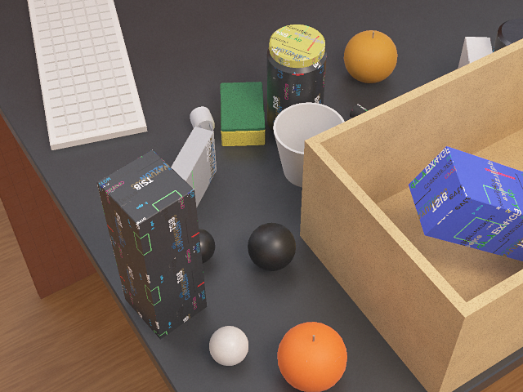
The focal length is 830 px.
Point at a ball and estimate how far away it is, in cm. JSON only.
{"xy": [271, 247], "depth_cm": 94.8}
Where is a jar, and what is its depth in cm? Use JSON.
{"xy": [295, 69], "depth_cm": 102.6}
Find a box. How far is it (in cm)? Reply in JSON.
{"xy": [155, 241], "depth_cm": 80.4}
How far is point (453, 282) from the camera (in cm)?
97.3
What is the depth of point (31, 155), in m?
1.11
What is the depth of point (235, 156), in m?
1.11
